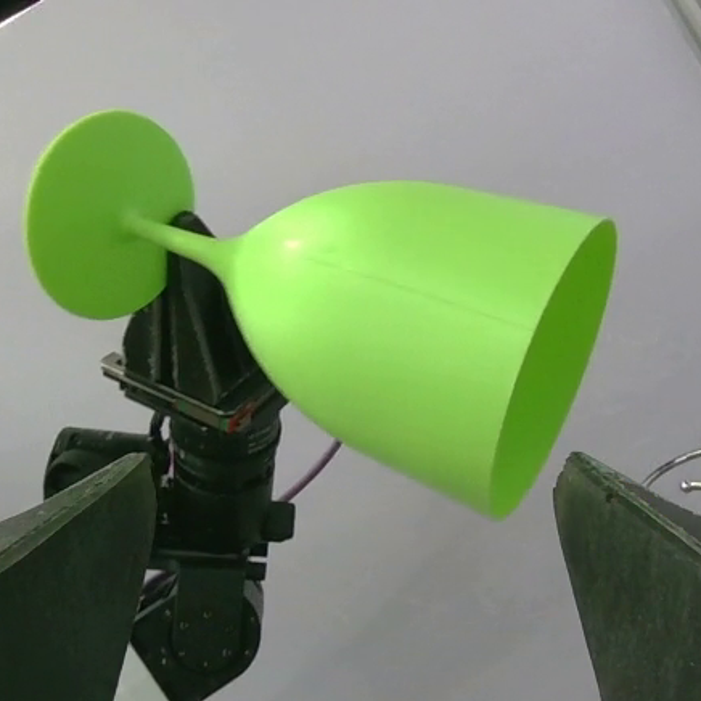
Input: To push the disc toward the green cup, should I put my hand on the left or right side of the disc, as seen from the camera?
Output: left
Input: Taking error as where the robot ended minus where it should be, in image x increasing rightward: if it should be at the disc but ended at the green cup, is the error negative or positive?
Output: positive
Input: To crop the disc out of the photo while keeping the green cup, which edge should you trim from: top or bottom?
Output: top
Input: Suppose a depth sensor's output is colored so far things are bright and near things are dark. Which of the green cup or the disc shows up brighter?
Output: the disc
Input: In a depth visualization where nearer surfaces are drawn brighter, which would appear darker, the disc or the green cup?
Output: the disc
